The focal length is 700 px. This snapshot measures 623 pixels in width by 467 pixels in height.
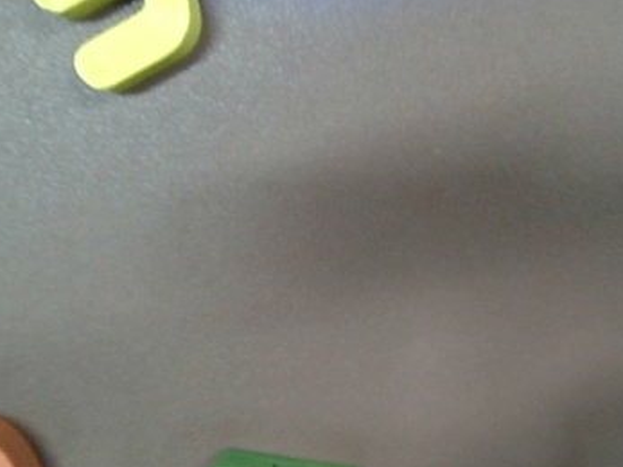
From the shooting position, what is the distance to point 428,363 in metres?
0.138

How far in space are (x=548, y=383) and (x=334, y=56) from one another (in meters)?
0.077

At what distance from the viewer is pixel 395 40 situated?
0.130 metres

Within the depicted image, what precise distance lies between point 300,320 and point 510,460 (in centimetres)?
5.3

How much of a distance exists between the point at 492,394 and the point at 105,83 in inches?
3.69

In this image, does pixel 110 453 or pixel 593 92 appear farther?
pixel 110 453

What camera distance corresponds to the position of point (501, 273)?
5.26 inches

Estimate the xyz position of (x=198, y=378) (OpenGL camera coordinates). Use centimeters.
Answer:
(-2.3, -3.0, -14.4)

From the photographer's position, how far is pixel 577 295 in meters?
0.132

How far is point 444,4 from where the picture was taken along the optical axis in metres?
0.129

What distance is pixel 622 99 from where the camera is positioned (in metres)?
0.126

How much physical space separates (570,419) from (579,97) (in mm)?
65

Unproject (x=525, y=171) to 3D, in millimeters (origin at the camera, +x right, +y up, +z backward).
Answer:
(41, 12, -130)

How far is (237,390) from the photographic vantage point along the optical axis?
0.471 feet

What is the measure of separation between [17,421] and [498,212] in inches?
4.24

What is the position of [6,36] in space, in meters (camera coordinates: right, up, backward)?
(-0.056, 0.036, -0.140)

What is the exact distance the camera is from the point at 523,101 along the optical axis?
0.423ft

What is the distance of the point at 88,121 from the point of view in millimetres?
140
